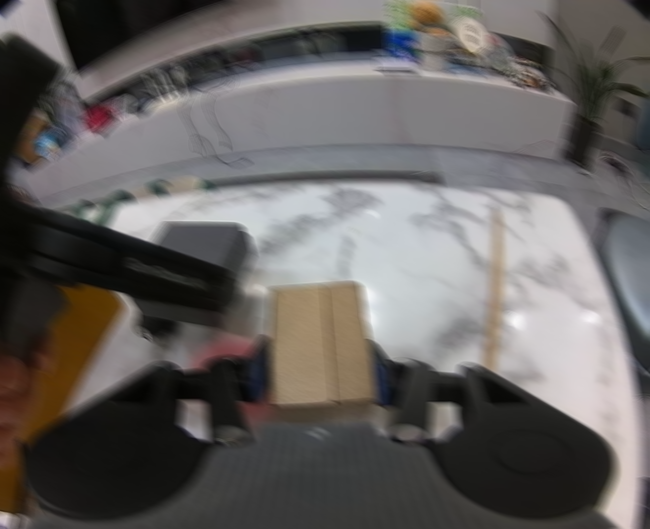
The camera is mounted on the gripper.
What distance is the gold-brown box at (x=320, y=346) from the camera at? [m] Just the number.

0.114

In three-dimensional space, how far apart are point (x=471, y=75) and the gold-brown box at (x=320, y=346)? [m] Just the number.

1.253

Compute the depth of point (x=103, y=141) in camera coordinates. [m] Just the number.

1.216

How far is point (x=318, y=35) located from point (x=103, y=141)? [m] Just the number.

1.216

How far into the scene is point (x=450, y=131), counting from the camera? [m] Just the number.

1.056

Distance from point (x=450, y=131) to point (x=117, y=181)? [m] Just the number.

1.713

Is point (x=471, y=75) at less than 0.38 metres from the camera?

no

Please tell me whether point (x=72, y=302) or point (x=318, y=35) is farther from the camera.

point (x=318, y=35)

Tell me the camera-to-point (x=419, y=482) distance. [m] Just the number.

0.040

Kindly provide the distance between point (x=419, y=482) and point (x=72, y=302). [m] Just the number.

0.285

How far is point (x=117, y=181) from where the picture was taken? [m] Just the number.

1.402

